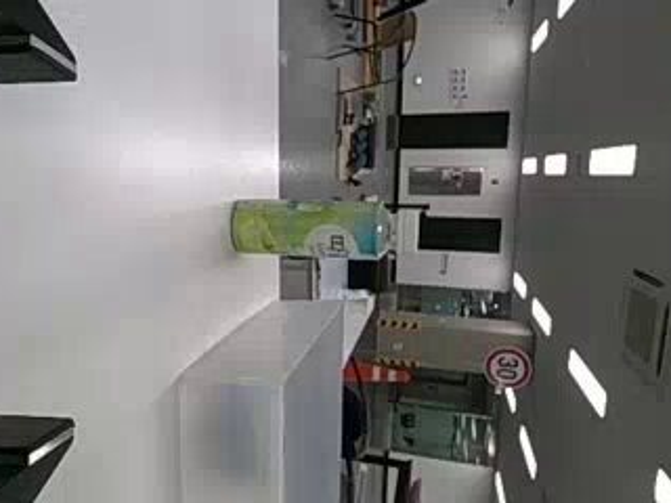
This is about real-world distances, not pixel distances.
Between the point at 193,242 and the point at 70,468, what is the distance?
0.629 feet

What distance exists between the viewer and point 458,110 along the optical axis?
8.438m

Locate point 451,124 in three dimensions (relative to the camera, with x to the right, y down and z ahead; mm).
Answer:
(2109, -2334, 8515)

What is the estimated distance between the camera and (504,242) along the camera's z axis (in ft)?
28.926

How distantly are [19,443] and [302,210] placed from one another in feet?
1.075

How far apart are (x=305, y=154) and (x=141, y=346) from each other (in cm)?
383.6

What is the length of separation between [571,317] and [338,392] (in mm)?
5894

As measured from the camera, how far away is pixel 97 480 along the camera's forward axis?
0.906 feet

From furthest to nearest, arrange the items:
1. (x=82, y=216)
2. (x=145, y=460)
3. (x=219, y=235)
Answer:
(x=219, y=235)
(x=145, y=460)
(x=82, y=216)

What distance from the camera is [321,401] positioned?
615mm

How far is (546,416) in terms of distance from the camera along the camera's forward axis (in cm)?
656.5

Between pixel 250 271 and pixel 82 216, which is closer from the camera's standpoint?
pixel 82 216

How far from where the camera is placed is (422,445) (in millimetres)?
9149

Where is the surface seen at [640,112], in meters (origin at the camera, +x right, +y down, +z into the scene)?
(2.722, -1.256, 4.286)

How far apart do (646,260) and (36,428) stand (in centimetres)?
479.6

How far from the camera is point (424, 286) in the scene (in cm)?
929.3

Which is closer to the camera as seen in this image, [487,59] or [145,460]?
[145,460]

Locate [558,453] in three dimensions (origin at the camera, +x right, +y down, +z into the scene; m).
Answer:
(2.829, 2.586, 6.022)

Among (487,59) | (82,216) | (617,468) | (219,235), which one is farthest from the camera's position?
(487,59)

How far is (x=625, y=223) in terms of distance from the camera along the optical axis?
445.9 centimetres

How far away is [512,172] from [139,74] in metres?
8.960

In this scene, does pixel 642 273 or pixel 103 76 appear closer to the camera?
pixel 103 76

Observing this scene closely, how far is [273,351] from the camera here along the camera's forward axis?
1.367ft
